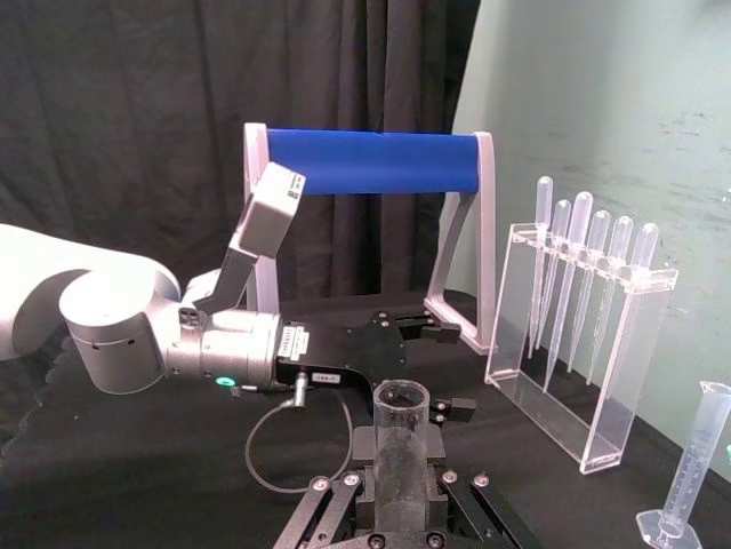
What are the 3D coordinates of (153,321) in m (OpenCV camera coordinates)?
(-0.152, 0.028, 0.315)

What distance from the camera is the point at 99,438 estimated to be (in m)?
0.427

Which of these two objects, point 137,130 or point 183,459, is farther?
point 137,130

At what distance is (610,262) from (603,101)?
611mm

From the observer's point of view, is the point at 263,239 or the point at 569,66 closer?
the point at 263,239

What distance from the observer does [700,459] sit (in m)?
0.317

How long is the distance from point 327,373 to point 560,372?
13.96 inches

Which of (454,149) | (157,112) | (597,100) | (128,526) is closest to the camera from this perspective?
(128,526)

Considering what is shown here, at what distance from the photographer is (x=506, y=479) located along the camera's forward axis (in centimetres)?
39.7

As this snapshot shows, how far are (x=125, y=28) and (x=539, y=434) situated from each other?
112.3cm

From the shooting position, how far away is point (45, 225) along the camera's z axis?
1068 mm

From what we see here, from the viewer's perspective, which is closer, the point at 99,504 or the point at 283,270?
the point at 99,504

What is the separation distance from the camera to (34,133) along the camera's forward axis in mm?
1003

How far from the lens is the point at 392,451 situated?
0.464 feet

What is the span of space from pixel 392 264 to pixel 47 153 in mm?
834

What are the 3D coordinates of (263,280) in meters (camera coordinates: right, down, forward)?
(-0.117, -0.001, 0.496)

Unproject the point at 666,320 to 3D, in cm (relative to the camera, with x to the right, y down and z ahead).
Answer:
(50.0, 6.6, 75.1)

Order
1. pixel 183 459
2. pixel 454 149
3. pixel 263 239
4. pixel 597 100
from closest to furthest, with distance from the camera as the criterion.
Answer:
pixel 263 239 < pixel 183 459 < pixel 454 149 < pixel 597 100

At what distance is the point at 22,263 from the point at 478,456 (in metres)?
0.402

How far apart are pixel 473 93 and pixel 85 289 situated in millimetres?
1218

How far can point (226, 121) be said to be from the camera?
3.543 feet

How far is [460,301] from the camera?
769 millimetres

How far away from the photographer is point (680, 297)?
72.4cm
